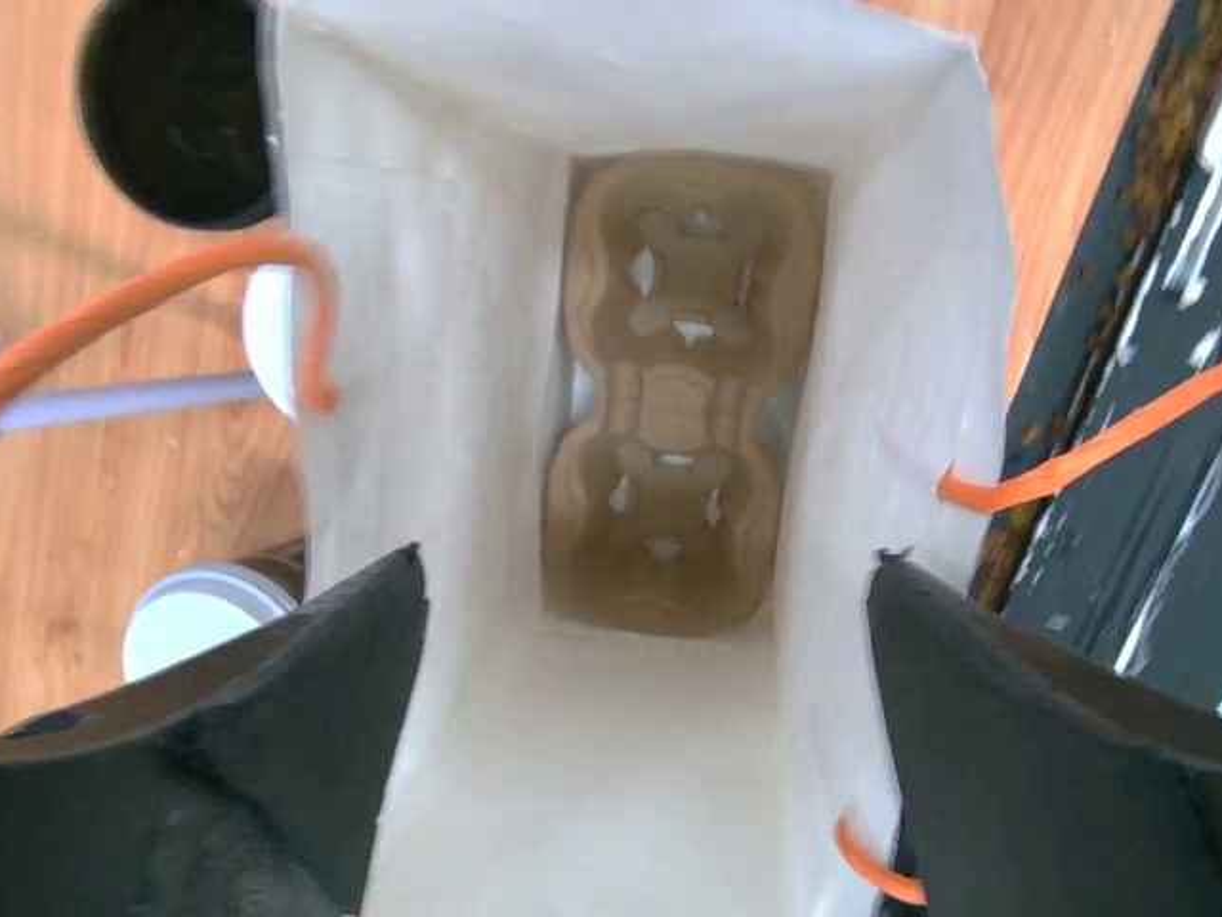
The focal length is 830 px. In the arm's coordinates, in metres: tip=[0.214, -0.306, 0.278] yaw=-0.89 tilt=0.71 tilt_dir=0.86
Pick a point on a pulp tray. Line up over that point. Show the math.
Pulp tray: at (680, 402)
Going straight down, the gripper lands at: (725, 406)
Error right in the image ≈ -0.020 m
Error up in the image ≈ 0.002 m
Image right, in the arm's axes = (cos(yaw), sin(yaw)) = (cos(-0.89), sin(-0.89)) = (0.629, -0.777)
Image up, in the arm's axes = (-sin(yaw), cos(yaw)) = (0.777, 0.629)
Move = error right * image right + error up * image up = -0.020 * (0.629, -0.777) + 0.002 * (0.777, 0.629) = (-0.011, 0.017) m
Target = tip + move = (0.214, -0.306) + (-0.011, 0.017) = (0.203, -0.289) m
Distance to move = sqrt((-0.011)^2 + 0.017^2) = 0.02025 m
Lined up before moving (within 0.02 m)? 0.02025 >= 0.02, so no
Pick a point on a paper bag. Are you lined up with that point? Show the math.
Paper bag: at (468, 805)
Going straight down, the gripper lands at: (725, 406)
Error right in the image ≈ -0.063 m
Error up in the image ≈ -0.101 m
Image right, in the arm's axes = (cos(yaw), sin(yaw)) = (cos(-0.89), sin(-0.89)) = (0.629, -0.777)
Image up, in the arm's axes = (-sin(yaw), cos(yaw)) = (0.777, 0.629)
Move = error right * image right + error up * image up = -0.063 * (0.629, -0.777) + (-0.101) * (0.777, 0.629) = (-0.118, -0.015) m
Target = tip + move = (0.214, -0.306) + (-0.118, -0.015) = (0.096, -0.321) m
Distance to move = sqrt((-0.118)^2 + (-0.015)^2) = 0.119 m
Lined up (within 0.02 m)? 0.119 >= 0.02, so no
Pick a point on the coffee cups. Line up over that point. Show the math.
Coffee cups: at (201, 612)
Going straight down, the gripper lands at: (725, 406)
Error right in the image ≈ -0.215 m
Error up in the image ≈ -0.086 m
Image right, in the arm's axes = (cos(yaw), sin(yaw)) = (cos(-0.89), sin(-0.89)) = (0.629, -0.777)
Image up, in the arm's axes = (-sin(yaw), cos(yaw)) = (0.777, 0.629)
Move = error right * image right + error up * image up = -0.215 * (0.629, -0.777) + (-0.086) * (0.777, 0.629) = (-0.202, 0.113) m
Target = tip + move = (0.214, -0.306) + (-0.202, 0.113) = (0.012, -0.193) m
Distance to move = sqrt((-0.202)^2 + 0.113^2) = 0.231 m
Lined up before moving (within 0.02 m)? 0.231 >= 0.02, so no
